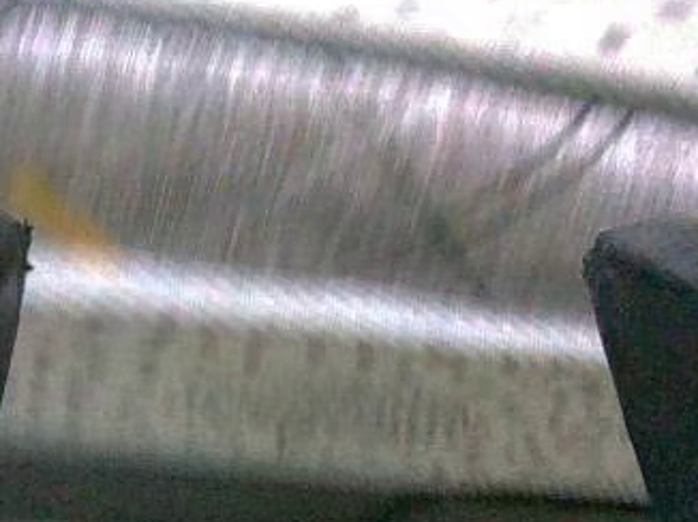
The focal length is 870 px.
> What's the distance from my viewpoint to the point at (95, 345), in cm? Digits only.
22.5
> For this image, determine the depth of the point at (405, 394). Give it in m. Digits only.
0.256
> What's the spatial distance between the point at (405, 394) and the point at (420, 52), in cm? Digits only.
10.7
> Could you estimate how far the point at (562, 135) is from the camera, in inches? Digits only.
7.8
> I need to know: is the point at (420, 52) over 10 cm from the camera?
Yes
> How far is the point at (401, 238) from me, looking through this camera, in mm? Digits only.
204
